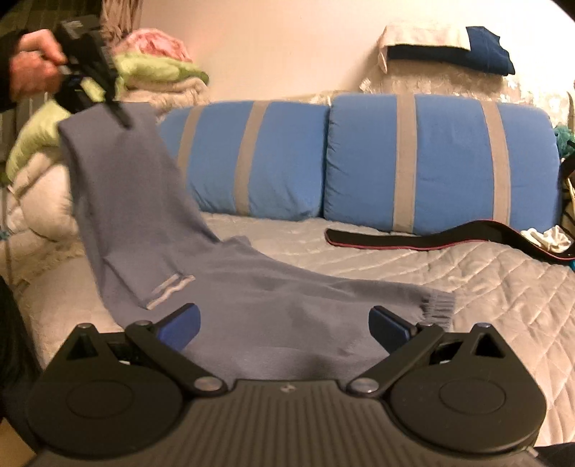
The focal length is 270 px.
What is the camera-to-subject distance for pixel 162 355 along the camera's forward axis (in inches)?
2.56

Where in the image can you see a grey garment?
[251,298]

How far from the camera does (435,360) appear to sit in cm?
7.3

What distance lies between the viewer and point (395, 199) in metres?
0.514

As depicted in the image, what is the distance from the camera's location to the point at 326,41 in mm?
759

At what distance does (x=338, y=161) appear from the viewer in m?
0.566

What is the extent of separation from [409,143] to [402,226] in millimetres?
176

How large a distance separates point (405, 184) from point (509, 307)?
0.326 meters

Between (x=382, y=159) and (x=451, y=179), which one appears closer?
(x=451, y=179)

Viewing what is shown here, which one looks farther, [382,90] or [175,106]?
[175,106]

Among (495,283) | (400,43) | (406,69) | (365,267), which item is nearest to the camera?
(495,283)

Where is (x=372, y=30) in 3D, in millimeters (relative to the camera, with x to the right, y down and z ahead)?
(297, -741, 671)

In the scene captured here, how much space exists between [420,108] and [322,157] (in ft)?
0.863

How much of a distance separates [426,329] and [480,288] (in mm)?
317

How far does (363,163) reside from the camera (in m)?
0.537

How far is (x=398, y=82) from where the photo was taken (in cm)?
57.3

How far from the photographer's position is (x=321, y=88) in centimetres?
83.7

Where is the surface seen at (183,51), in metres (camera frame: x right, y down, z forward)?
(-0.489, -0.915, 0.958)
